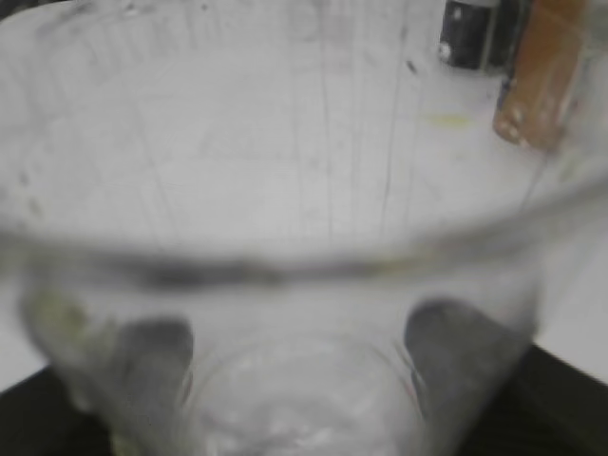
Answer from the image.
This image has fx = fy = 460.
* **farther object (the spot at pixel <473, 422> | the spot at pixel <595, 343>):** the spot at pixel <595, 343>
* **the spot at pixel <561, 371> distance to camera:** 7.6 centimetres
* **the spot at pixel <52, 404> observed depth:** 6.5 centimetres
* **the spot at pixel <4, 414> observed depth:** 6.2 centimetres
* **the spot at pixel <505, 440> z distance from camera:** 6.8 centimetres
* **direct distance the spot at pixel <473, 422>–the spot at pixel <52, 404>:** 6.6 centimetres
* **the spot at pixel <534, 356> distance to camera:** 8.0 centimetres
